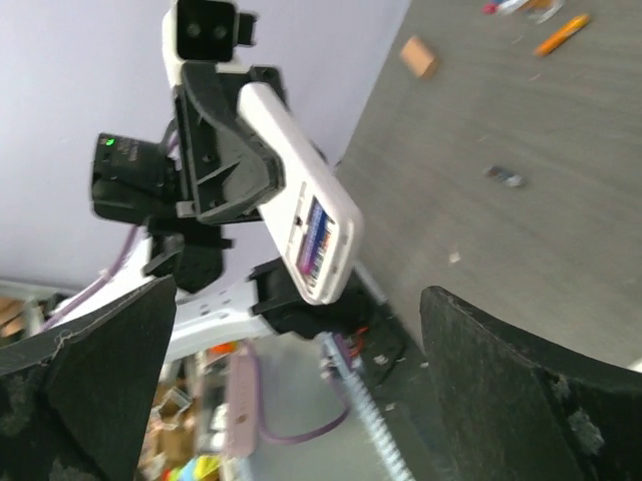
The depth of the spot at (67, 120) is 620 millimetres.
The distance from the spot at (89, 54) to the spot at (613, 179) is 634 millimetres.
The camera is separated from the spot at (560, 238) by 360 millimetres.
The segment joining the spot at (19, 164) and the spot at (560, 238) has a length of 712 millimetres.
The depth of the spot at (613, 179) is 333 millimetres.
